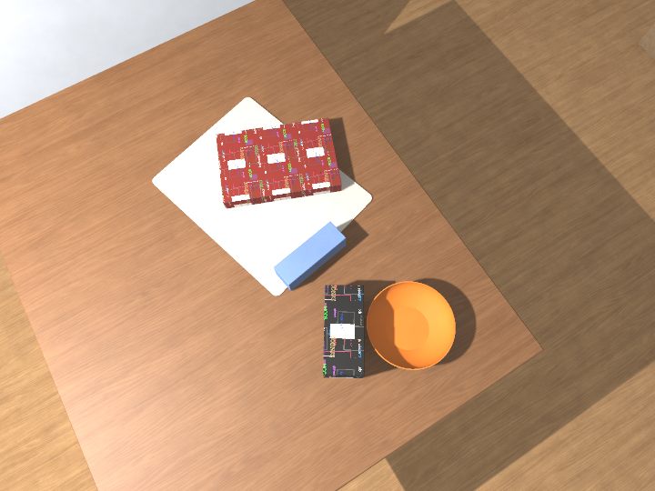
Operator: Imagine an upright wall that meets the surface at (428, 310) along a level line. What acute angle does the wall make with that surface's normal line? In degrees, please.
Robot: 30 deg.
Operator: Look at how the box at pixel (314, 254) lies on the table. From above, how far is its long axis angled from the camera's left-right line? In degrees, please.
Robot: 41 deg.
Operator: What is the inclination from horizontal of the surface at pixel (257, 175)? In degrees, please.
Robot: 0 deg.
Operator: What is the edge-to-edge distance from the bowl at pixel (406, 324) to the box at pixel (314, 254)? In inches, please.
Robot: 4.4 inches.
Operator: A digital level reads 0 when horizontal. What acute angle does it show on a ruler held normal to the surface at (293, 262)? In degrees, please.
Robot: 90 deg.
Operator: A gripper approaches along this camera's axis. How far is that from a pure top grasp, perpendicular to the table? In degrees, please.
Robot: 19 deg.
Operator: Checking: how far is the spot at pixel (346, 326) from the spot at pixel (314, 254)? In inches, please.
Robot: 5.6 inches.
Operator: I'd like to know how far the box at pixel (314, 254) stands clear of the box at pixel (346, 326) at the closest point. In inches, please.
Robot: 1.7 inches.
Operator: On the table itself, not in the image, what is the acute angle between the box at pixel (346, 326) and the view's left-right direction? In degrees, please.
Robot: 89 deg.
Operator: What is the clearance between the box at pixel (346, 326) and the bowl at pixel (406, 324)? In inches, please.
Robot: 0.2 inches.
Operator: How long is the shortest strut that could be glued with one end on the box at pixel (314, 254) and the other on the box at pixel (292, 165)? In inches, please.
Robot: 3.0 inches.
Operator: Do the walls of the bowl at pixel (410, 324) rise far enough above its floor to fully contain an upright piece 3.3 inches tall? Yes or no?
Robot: No.
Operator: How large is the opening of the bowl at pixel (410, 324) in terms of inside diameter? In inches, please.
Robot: 5.8 inches.
